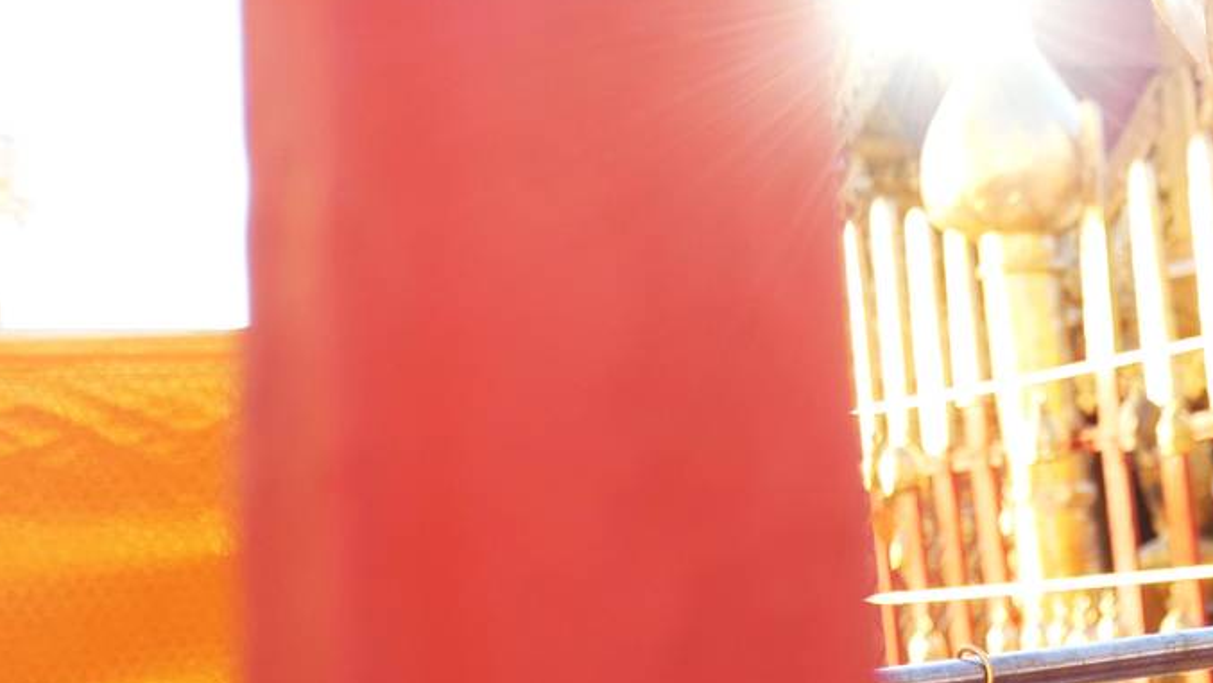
Tell me the distance between the blurred gold ornament seen at column 1007, row 151 and the metal railing seen at column 1147, row 658. 1.51 m
What's the blurred gold ornament seen at column 1007, row 151's width? 0.17 m
So which is further, the metal railing seen at column 1147, row 658 or the blurred gold ornament seen at column 1007, row 151? the blurred gold ornament
